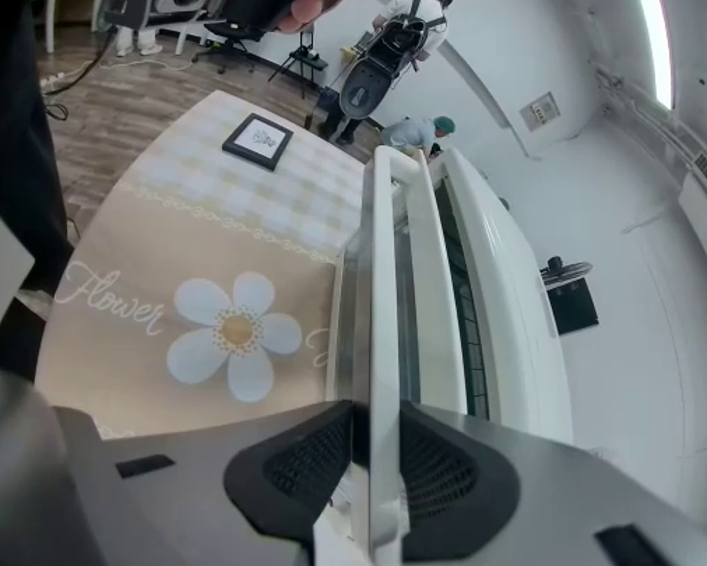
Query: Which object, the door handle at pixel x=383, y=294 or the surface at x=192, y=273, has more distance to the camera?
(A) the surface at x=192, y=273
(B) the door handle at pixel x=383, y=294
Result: A
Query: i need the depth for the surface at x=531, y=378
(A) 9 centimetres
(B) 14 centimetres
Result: A
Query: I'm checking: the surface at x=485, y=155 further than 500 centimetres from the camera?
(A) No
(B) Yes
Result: A
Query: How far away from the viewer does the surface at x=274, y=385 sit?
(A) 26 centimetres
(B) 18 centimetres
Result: A
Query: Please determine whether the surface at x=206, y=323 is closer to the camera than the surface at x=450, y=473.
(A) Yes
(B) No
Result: B
